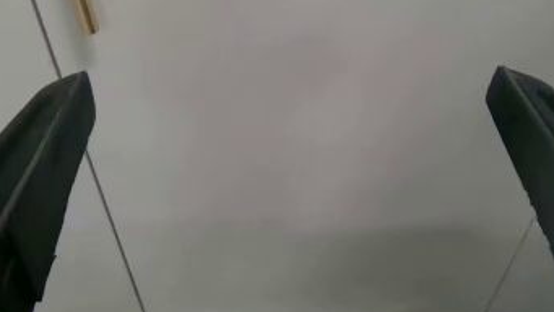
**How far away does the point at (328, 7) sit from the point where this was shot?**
305 mm

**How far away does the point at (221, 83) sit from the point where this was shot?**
342 mm

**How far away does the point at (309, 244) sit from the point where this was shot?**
498 mm

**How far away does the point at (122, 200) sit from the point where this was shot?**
426 mm

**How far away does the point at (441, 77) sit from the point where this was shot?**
355 mm

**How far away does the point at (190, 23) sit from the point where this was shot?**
305 mm

